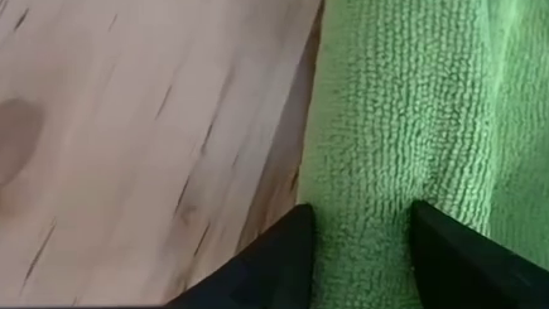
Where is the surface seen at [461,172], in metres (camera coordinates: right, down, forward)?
(0.049, 0.005, 0.103)

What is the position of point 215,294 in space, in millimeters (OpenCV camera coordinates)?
(-9, 21, 62)

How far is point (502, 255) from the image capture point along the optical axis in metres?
0.07

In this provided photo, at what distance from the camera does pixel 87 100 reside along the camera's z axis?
0.361ft

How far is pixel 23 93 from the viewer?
0.358ft

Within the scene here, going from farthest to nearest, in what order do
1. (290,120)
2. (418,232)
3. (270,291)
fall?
(290,120) > (418,232) > (270,291)

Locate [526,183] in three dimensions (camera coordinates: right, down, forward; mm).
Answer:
(75, 9, 113)

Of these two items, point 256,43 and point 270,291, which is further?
point 256,43

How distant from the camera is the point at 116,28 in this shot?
11.3 centimetres

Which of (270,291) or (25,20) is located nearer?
(270,291)

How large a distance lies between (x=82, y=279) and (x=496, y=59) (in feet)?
0.42

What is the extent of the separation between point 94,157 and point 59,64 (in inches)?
1.00

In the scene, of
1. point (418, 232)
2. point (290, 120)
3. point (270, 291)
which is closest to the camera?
point (270, 291)

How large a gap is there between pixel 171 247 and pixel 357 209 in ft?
0.16

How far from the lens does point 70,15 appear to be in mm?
112

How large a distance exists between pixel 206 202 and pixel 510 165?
0.288 feet

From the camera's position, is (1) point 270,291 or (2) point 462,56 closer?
(1) point 270,291

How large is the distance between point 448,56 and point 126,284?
0.10 m

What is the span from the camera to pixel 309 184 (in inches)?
4.18

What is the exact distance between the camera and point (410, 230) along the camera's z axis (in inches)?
3.88

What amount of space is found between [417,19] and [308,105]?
0.04 metres

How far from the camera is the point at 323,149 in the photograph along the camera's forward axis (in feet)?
0.35

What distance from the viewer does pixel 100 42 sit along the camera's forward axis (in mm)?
112
